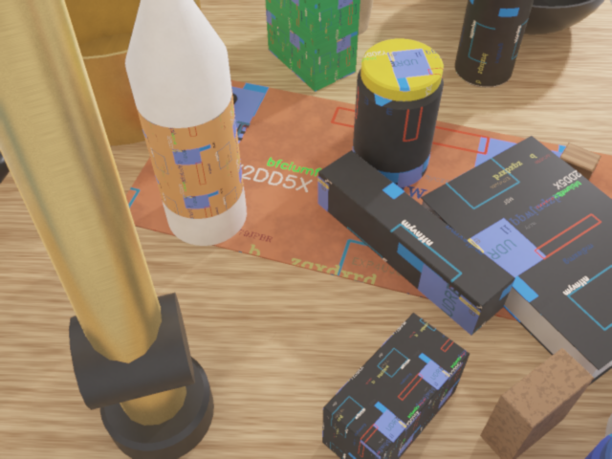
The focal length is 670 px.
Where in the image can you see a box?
(535,404)

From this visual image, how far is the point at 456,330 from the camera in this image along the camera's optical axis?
575mm

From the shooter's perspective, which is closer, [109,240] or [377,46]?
[109,240]

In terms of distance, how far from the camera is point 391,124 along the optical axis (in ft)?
1.962

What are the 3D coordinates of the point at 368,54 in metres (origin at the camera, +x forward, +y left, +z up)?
(0.598, -0.056, 0.156)

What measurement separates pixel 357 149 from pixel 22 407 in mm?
371

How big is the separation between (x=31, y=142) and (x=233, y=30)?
58.0 centimetres

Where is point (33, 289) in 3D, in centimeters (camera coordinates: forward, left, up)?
(60.5, 24.4, -5.4)

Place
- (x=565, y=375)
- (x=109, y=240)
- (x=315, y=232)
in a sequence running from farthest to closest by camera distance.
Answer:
(x=315, y=232)
(x=565, y=375)
(x=109, y=240)

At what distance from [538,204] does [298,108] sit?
27.9 centimetres

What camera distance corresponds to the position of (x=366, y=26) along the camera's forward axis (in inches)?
32.62

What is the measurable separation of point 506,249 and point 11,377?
0.428 m

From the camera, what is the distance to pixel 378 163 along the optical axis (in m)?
0.641

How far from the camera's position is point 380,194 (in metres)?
0.604

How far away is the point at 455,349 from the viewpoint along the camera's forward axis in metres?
0.489

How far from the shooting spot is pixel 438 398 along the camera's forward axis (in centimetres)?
49.0

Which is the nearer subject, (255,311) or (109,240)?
(109,240)

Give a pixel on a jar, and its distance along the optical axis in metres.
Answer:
(398, 108), 0.583 metres

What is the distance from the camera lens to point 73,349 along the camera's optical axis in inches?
16.34
